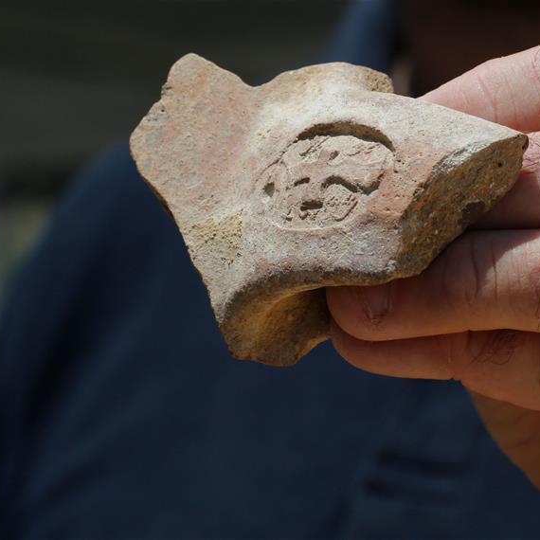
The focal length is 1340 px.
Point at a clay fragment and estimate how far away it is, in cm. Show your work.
Location: (313, 190)
Edges: (162, 202), (517, 173)
Apparent size = sqrt((517 - 162)^2 + (202 - 173)^2) = 356 px
Actual size ≈ 7.3 cm
Depth = focal length * actual size / apparent size = 1340 * 7.3 / 356 = 27.5 cm
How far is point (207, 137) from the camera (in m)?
0.296
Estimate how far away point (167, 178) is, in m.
0.295
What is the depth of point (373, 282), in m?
0.261
